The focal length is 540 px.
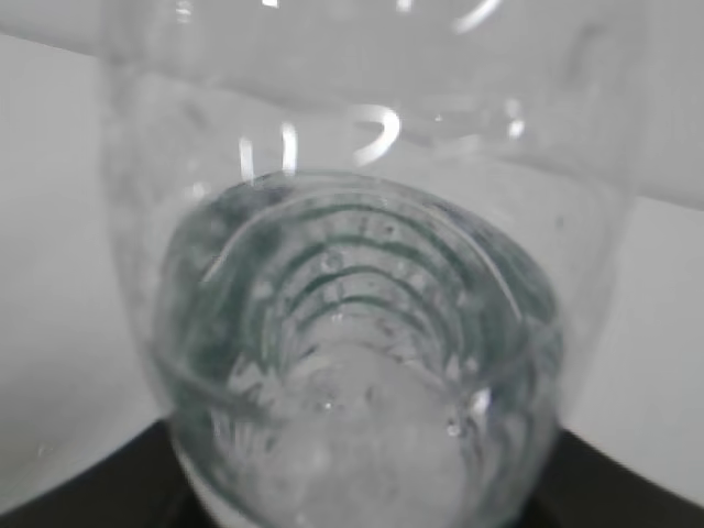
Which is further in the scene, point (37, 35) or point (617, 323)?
point (37, 35)

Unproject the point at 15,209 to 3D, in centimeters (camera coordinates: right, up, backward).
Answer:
(-21.0, 2.2, -33.8)

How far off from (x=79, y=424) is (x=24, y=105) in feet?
1.10

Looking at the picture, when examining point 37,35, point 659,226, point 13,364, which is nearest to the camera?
point 13,364

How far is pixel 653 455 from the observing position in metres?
0.24

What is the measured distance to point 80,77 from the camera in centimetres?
50.6

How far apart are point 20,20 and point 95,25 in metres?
0.09

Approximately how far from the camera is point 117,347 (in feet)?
0.86

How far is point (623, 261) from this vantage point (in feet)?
1.19

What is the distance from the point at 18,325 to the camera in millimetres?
265

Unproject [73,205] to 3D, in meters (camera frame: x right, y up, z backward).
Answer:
(-0.180, 0.025, -0.348)

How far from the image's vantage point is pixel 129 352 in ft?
0.85

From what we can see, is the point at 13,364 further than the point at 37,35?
No

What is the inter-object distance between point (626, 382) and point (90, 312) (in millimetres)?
274

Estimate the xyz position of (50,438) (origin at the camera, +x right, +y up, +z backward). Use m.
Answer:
(-0.122, -0.078, -0.219)

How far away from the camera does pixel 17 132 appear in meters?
0.41

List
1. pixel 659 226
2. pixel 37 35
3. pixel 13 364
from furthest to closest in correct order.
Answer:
pixel 37 35 → pixel 659 226 → pixel 13 364

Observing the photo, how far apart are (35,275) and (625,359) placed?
0.32 metres

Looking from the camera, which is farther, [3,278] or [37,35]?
[37,35]

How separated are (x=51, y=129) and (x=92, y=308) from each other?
0.698 ft

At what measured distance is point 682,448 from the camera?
0.806ft

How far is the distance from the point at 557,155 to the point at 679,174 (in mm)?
106

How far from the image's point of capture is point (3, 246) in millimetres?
309
